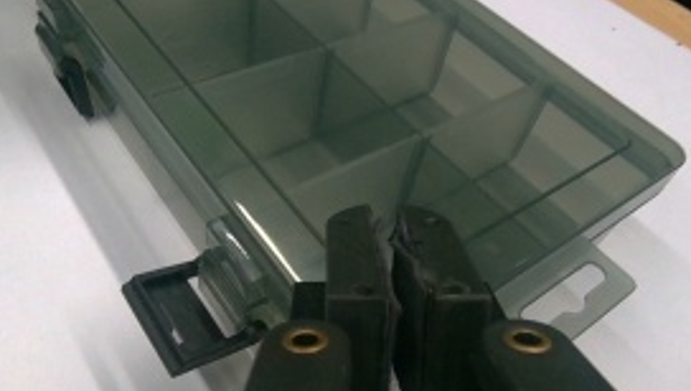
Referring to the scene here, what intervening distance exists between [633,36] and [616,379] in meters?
0.22

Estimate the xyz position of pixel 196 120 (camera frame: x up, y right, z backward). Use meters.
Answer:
(0.020, -0.041, -0.152)

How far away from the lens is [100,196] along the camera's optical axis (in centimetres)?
18.1

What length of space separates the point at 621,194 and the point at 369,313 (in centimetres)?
11.8

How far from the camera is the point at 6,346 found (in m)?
0.14

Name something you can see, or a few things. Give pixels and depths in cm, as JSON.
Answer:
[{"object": "box", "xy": [334, 77], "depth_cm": 18.7}, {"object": "black latch", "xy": [179, 313], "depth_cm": 12.8}]

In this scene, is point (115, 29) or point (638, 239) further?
point (638, 239)

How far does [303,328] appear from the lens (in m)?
0.07

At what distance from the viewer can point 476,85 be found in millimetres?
224

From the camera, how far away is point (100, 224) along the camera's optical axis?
0.570 feet

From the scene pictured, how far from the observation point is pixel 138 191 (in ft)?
0.61

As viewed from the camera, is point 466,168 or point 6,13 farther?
point 6,13

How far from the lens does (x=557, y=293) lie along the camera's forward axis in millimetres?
185

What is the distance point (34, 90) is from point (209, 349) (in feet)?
0.48

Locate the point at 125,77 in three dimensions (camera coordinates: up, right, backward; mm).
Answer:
(34, -63, -157)

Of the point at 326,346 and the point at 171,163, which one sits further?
the point at 171,163

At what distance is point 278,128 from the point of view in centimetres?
19.6
